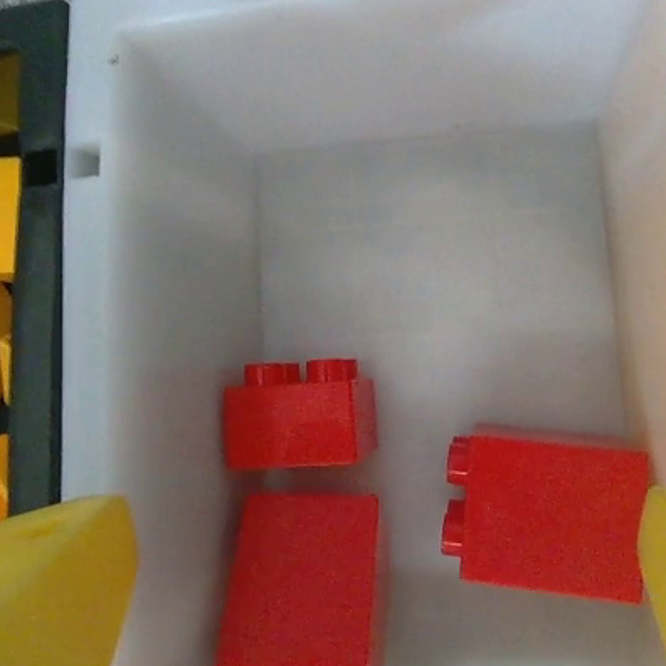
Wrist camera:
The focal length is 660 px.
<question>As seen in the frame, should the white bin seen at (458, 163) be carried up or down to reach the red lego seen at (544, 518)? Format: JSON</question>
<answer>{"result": "down"}</answer>
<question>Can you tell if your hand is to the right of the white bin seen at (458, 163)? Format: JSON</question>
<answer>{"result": false}</answer>
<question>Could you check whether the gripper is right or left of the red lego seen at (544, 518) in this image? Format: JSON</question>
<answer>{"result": "left"}</answer>
